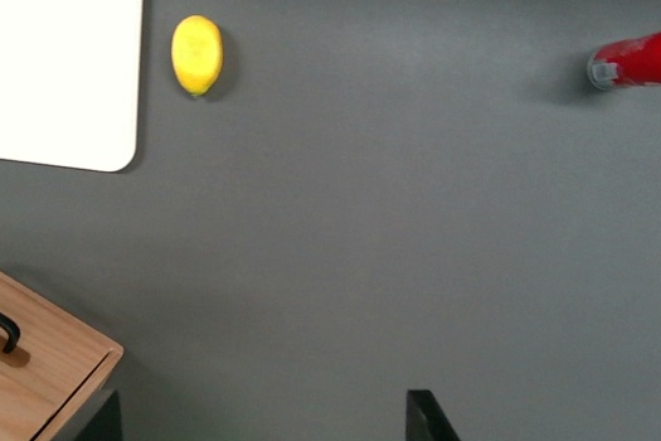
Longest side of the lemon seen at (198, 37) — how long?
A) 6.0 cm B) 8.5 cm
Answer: B
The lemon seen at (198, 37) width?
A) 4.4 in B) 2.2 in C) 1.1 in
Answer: B
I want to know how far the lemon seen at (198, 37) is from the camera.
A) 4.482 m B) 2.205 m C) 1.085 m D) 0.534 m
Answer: D
